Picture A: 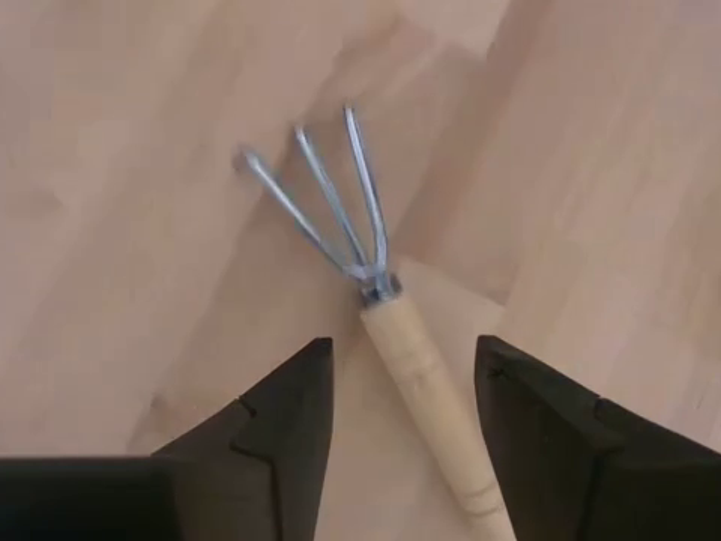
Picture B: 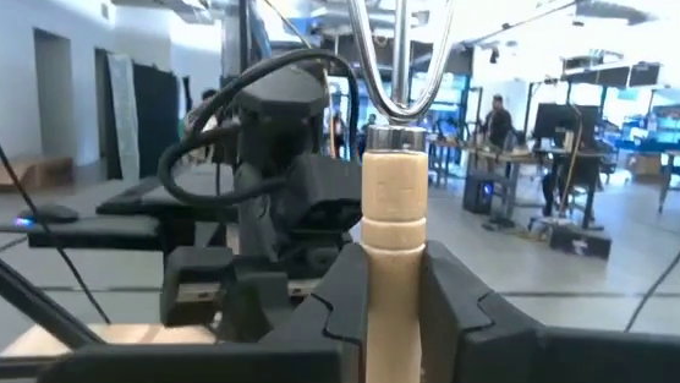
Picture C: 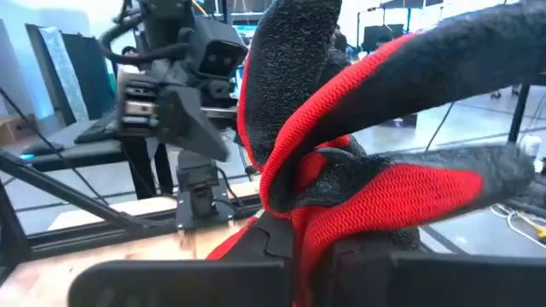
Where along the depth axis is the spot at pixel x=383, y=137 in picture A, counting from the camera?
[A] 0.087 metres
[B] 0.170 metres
B
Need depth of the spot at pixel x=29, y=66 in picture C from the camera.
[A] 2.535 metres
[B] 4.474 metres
B
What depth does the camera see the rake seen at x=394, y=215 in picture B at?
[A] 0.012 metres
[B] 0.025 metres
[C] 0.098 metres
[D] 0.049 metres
C
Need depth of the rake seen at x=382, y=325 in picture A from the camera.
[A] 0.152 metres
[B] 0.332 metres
A
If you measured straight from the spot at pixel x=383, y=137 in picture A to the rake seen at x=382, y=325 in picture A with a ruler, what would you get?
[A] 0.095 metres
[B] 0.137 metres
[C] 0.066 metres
C
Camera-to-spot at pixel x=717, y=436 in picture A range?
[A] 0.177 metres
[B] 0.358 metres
A
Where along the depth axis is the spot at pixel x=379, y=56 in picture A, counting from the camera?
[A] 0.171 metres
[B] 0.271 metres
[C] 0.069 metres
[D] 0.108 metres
A
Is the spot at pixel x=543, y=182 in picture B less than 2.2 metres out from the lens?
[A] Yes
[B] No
B
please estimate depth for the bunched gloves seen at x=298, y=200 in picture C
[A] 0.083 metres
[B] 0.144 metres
A
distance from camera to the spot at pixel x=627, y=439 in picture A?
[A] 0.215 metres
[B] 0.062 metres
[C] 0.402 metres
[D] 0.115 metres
B
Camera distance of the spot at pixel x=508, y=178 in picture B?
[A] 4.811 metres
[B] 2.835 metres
A
